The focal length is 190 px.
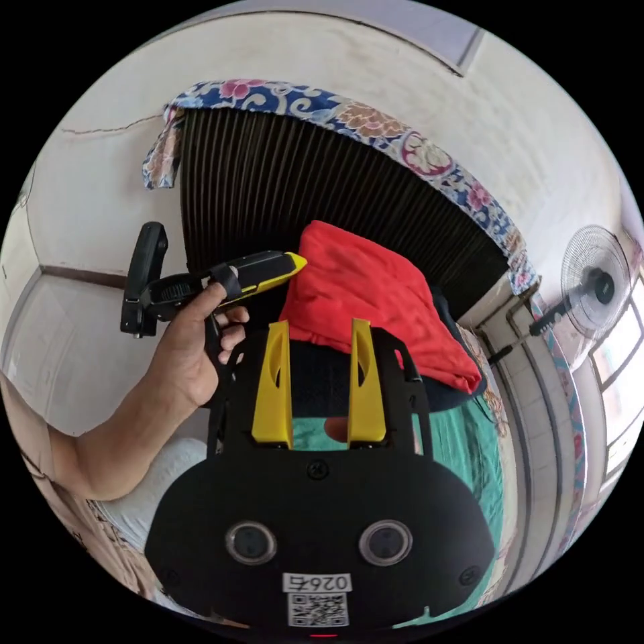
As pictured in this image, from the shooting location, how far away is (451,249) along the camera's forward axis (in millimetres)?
696

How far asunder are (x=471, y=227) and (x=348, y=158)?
22.90 inches

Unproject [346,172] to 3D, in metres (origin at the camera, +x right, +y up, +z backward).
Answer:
(0.075, 0.501, -0.491)

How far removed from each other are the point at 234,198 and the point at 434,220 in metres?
0.75

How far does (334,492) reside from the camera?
0.128 feet

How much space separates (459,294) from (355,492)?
117.2 centimetres

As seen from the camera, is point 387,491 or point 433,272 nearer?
point 387,491

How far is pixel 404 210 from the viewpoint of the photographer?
586 mm

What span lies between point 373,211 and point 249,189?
1.446 feet

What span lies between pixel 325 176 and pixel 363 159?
138 mm

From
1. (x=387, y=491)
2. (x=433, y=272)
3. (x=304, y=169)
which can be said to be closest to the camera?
(x=387, y=491)

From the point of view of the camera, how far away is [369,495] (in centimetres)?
3.8

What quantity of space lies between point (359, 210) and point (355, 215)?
0.03 meters

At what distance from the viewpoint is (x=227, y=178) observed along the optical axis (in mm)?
467

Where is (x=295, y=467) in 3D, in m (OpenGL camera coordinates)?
(-0.008, -0.040, -0.045)

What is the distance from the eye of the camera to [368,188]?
0.53 meters

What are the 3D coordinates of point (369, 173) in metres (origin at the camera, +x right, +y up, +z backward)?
(0.151, 0.505, -0.489)

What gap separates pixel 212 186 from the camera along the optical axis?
0.48 metres

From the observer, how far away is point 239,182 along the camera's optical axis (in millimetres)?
487

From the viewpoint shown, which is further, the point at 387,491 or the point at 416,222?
the point at 416,222

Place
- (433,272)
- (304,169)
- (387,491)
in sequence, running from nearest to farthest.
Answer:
(387,491), (304,169), (433,272)

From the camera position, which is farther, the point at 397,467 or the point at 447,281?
the point at 447,281

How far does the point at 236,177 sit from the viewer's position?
47.0cm
